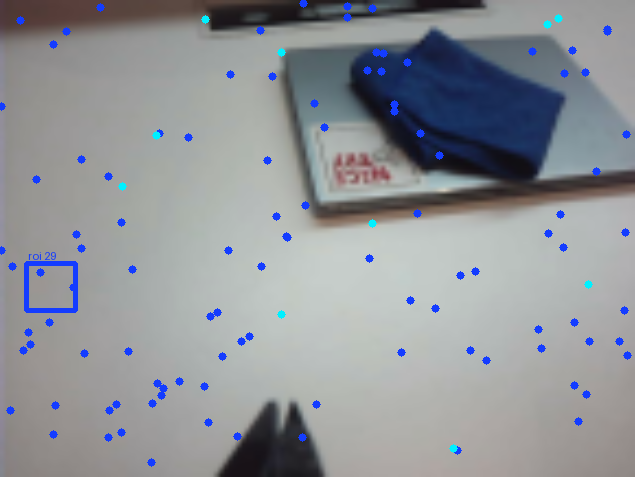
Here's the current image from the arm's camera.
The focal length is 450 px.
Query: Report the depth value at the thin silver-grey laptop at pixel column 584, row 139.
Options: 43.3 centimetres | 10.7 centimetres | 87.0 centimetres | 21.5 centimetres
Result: 43.3 centimetres
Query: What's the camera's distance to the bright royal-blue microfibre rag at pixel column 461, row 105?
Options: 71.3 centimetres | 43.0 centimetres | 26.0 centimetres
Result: 43.0 centimetres
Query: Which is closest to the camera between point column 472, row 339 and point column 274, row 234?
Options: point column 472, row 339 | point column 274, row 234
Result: point column 472, row 339
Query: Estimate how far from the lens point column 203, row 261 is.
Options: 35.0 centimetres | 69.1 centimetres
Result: 35.0 centimetres
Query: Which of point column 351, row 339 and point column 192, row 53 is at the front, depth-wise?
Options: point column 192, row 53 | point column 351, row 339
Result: point column 351, row 339
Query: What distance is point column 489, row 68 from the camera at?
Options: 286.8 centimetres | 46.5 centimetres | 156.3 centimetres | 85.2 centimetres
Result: 46.5 centimetres
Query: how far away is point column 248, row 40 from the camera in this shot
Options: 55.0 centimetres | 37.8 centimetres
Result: 55.0 centimetres
